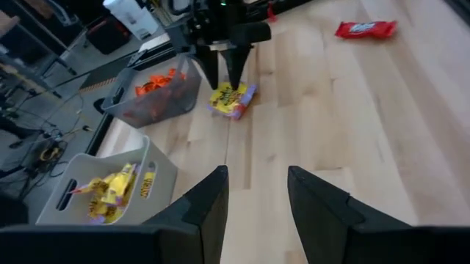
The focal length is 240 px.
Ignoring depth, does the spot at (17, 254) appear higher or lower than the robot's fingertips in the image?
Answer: Lower
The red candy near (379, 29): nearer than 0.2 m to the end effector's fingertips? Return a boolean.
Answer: False
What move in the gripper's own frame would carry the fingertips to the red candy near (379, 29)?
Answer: 0.211 m to the right / 0.083 m up / 0.306 m forward
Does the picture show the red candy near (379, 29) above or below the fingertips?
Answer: Above
